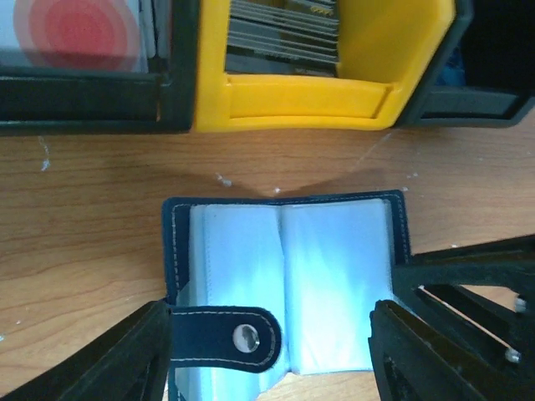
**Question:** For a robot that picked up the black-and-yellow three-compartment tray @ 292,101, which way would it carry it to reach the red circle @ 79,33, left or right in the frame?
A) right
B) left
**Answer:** B)

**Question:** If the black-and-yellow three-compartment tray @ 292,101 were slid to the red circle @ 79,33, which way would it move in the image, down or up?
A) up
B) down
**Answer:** A)

